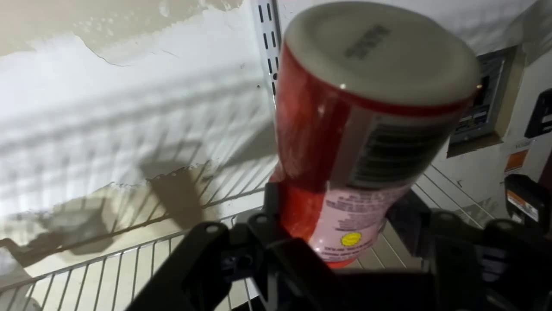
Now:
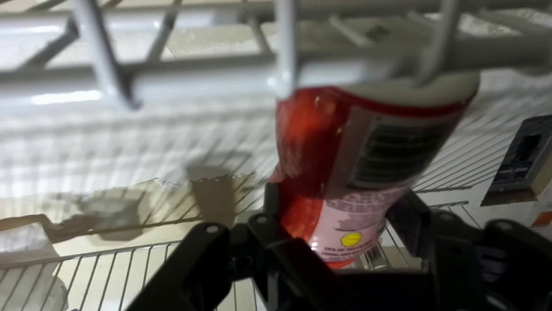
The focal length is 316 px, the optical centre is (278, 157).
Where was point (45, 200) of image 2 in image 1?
[6, 223]
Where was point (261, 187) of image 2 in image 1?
[221, 175]
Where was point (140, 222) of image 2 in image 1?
[108, 230]
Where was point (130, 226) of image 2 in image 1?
[99, 236]
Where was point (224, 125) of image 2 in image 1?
[166, 117]
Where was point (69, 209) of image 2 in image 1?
[33, 228]
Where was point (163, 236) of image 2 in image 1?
[134, 240]
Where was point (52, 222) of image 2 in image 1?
[19, 244]
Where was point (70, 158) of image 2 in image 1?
[20, 176]
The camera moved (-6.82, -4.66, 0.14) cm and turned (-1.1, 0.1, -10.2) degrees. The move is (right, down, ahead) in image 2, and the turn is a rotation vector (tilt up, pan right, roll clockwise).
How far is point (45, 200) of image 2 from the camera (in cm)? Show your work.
Match in image 1: (6, 223)
Lens distortion: small
Corrected for the turn = (6, 223) rotated by (1.1, -0.1, 10.2) degrees = (-1, 168)
Shift in x = -1 - 45 = -46 px
Pixels from centre = -1 - 278 = -279 px
Depth = (focal length * move right - pixels from centre * move ahead) / shift = (316 * (-6.82) - (-279) * 0.14) / (-46) = (-2155.12 - (-39.06)) / (-46) = -2116.06 / (-46) = 46.0 cm
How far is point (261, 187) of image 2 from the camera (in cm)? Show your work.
Match in image 1: (221, 175)
Lens distortion: small
Corrected for the turn = (221, 175) rotated by (1.1, -0.1, 10.2) degrees = (219, 159)
Shift in x = 219 - 261 = -42 px
Pixels from centre = 219 - 278 = -59 px
Depth = (focal length * move right - pixels from centre * move ahead) / shift = (316 * (-6.82) - (-59) * 0.14) / (-42) = (-2155.12 - (-8.26)) / (-42) = -2146.86 / (-42) = 51.1 cm
